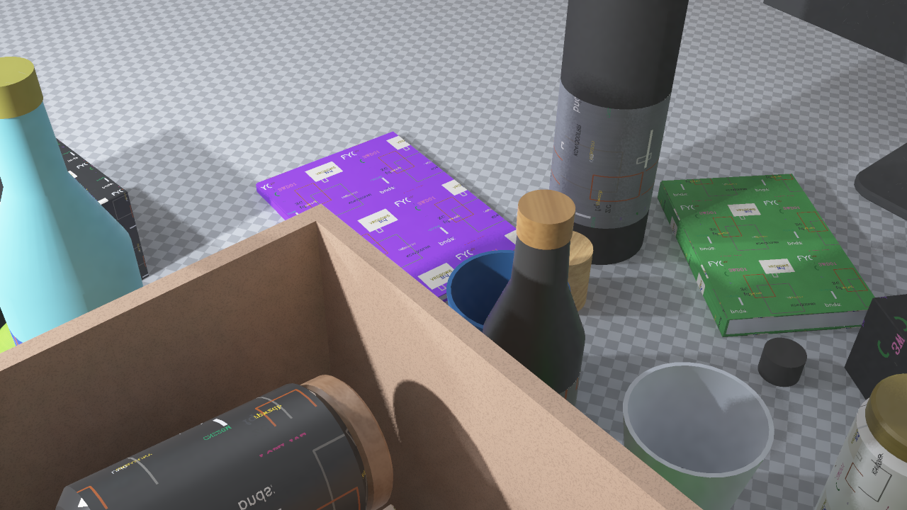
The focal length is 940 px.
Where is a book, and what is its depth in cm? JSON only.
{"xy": [395, 207], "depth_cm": 85.5}
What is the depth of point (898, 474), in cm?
51.2
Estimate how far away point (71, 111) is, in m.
0.988
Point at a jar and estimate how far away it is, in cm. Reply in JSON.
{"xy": [256, 460], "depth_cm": 40.9}
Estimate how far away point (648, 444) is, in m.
0.631
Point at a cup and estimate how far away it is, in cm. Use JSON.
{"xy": [698, 430], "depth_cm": 62.5}
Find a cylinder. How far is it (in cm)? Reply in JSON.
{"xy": [781, 362], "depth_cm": 69.9}
